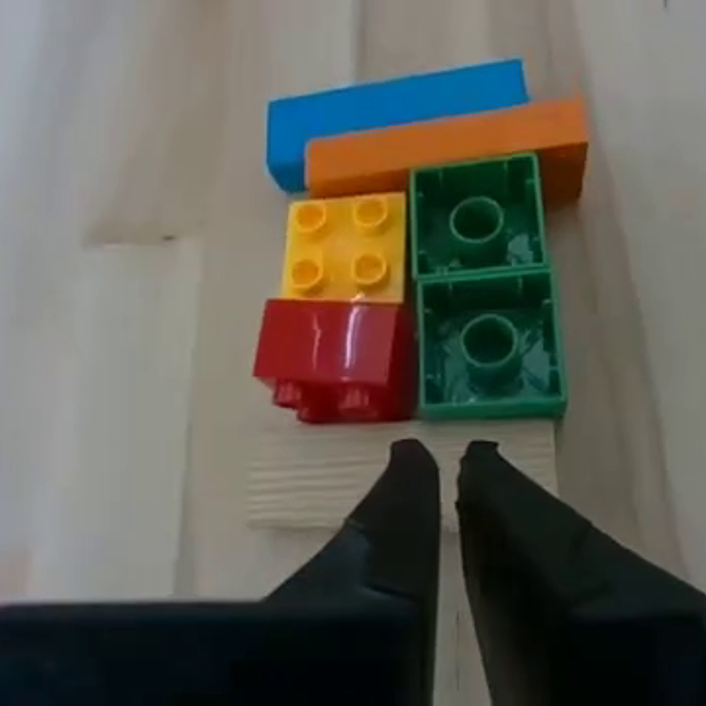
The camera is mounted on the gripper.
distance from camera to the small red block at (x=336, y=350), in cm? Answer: 14.2
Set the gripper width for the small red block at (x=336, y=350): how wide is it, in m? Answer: 0.037
